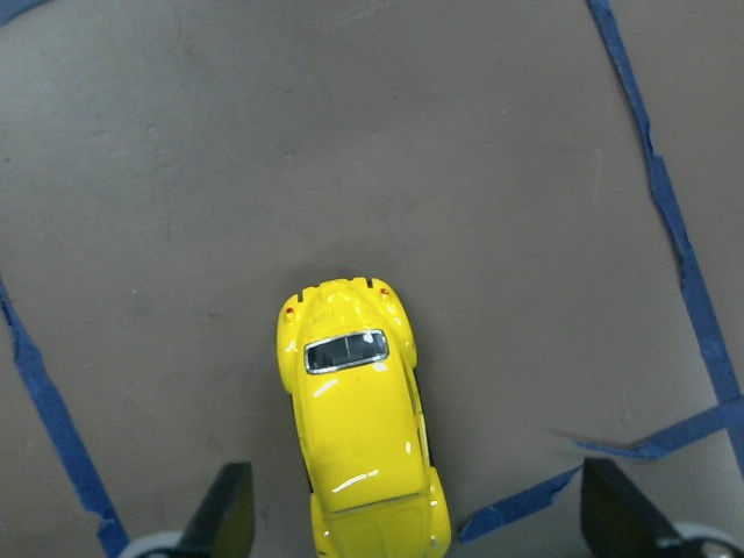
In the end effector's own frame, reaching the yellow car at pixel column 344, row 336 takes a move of 2.2 cm to the left, 3.9 cm up and 1.7 cm forward.
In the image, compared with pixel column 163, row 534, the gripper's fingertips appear higher.
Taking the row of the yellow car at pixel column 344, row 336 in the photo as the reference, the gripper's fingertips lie below it.
